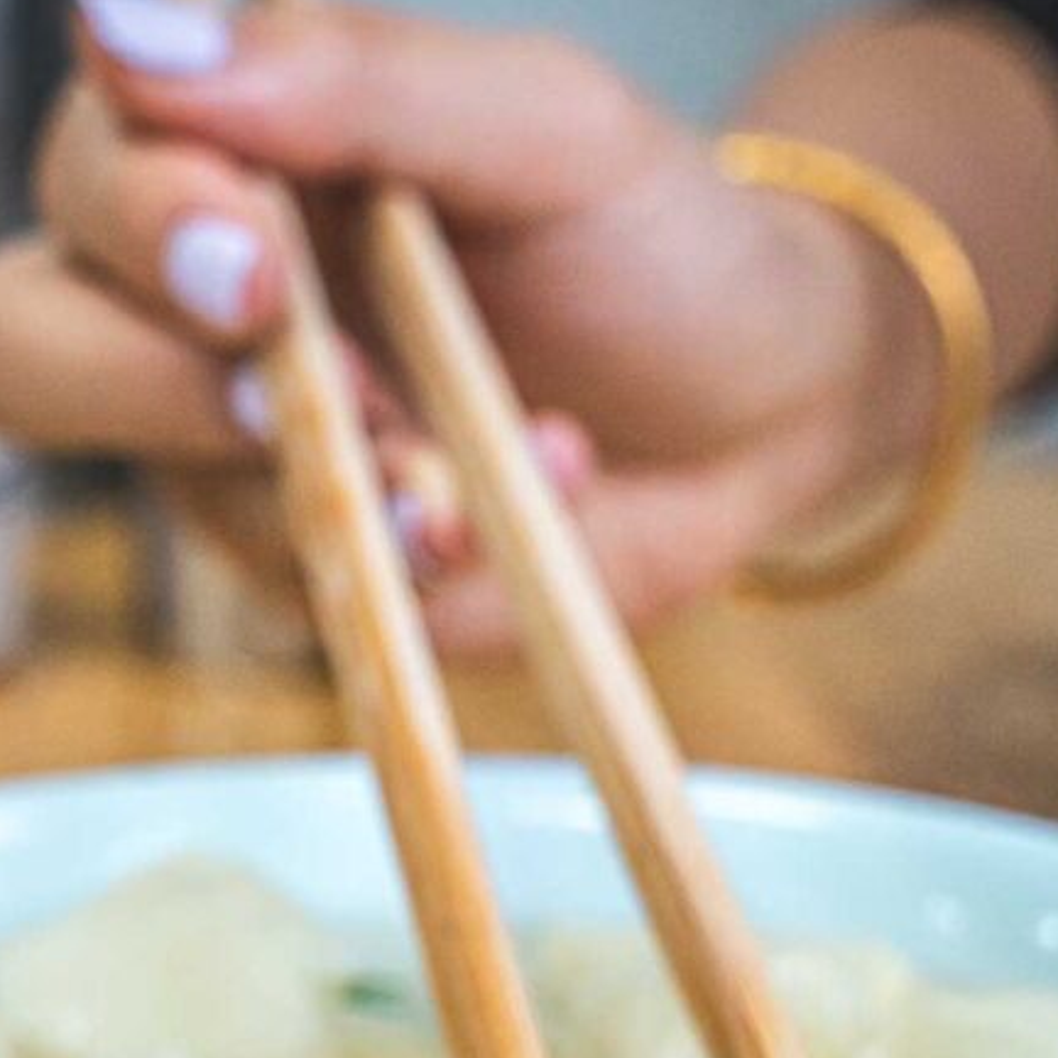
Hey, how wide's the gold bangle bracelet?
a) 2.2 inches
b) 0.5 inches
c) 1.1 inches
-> a) 2.2 inches
